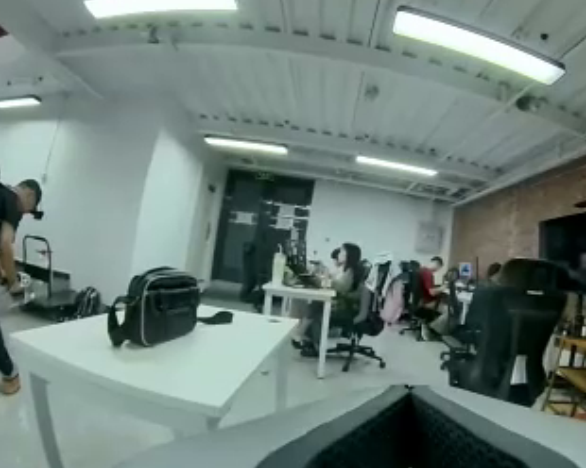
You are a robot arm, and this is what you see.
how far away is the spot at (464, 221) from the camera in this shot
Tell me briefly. Depth: 4.50 m.
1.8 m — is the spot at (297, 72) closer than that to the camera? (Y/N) N
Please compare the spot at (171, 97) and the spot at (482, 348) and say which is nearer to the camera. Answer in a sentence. That would be the spot at (482, 348).
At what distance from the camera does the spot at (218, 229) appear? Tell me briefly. Estimated at 5.34 m.
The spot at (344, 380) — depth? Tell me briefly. Somewhere near 2.19 m.
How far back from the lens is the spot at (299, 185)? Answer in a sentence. Its depth is about 5.13 m.
